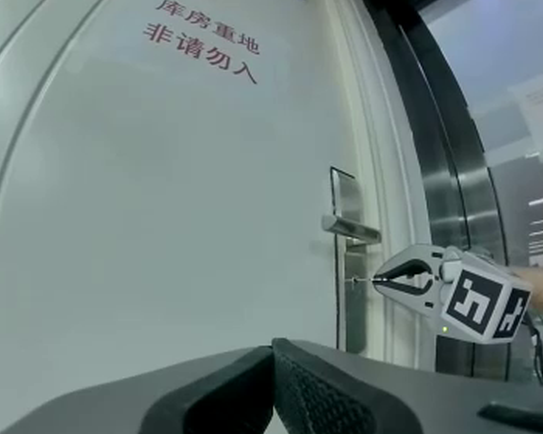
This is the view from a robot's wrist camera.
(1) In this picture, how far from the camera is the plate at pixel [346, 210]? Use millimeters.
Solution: 400 millimetres
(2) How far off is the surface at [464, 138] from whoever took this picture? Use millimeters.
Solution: 631 millimetres
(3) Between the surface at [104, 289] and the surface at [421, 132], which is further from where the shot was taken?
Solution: The surface at [421, 132]
